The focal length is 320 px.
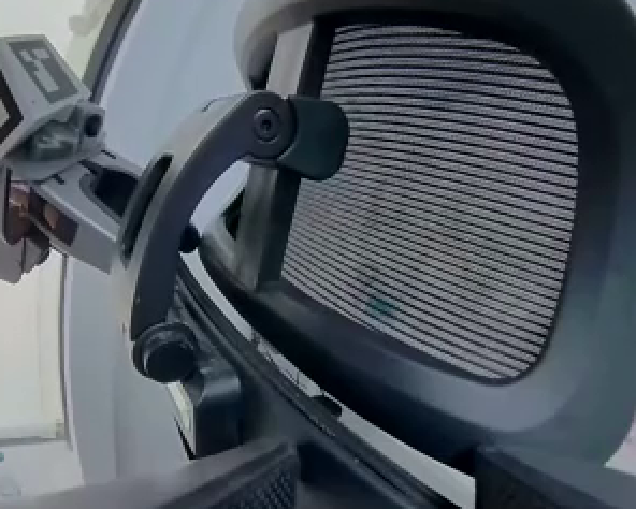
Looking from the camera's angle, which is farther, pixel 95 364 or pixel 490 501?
pixel 95 364

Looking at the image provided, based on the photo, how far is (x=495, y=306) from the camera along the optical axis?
0.299ft

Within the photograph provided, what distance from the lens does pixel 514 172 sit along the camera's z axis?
91mm

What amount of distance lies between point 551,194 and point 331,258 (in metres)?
0.078

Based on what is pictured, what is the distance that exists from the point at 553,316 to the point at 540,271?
0.049 ft

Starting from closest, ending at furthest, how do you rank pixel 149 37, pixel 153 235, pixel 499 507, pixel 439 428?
1. pixel 499 507
2. pixel 439 428
3. pixel 153 235
4. pixel 149 37

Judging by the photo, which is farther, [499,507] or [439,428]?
[439,428]

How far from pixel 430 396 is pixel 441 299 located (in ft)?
0.104

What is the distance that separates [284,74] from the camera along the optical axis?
12.9 centimetres

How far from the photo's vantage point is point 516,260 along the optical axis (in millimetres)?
89

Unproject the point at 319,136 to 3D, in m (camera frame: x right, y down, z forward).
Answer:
(0.000, -0.044, 0.120)

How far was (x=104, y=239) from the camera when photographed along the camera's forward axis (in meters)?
0.196

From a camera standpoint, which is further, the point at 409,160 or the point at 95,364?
the point at 95,364

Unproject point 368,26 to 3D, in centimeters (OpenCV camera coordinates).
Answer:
(1.6, -8.9, 11.5)

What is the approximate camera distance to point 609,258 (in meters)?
0.073

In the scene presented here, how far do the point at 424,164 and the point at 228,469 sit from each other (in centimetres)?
10.5

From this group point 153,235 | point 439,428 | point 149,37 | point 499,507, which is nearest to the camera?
point 499,507

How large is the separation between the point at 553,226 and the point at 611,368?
0.050m

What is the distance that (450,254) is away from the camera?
0.100 meters

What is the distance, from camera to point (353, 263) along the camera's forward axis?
0.378ft

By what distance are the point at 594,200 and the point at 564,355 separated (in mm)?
49

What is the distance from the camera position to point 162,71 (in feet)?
1.984

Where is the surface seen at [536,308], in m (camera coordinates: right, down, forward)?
(0.067, 0.016, 0.084)
